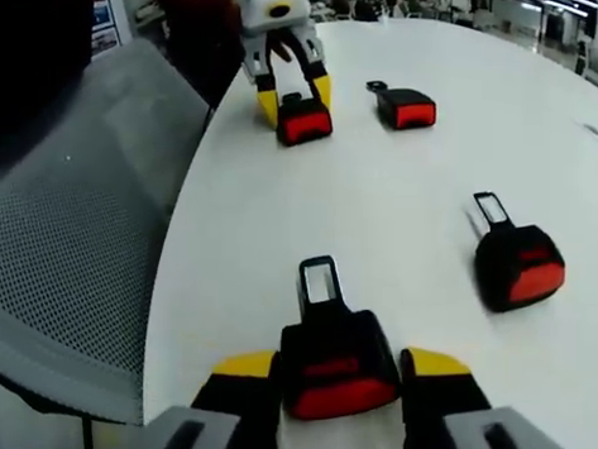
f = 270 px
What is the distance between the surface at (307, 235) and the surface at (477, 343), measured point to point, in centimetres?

roughly 12.6 centimetres

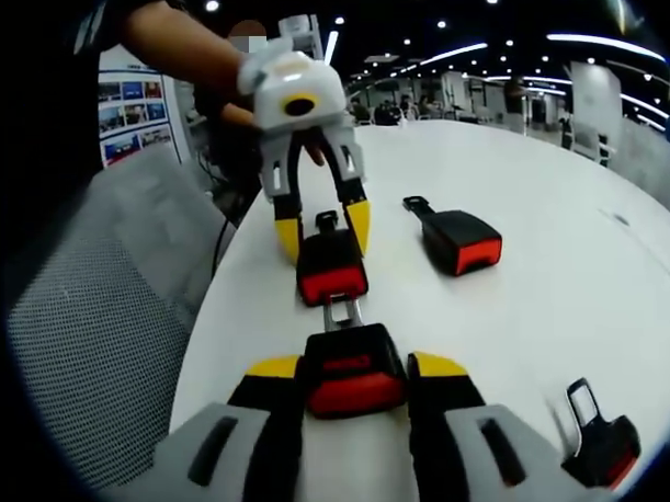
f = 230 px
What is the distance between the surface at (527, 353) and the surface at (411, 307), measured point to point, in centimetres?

roughly 9.0 centimetres

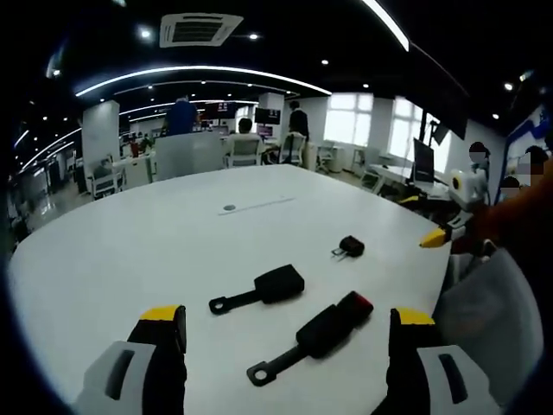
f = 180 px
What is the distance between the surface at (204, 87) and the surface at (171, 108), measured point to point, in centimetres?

roughly 395.2 centimetres

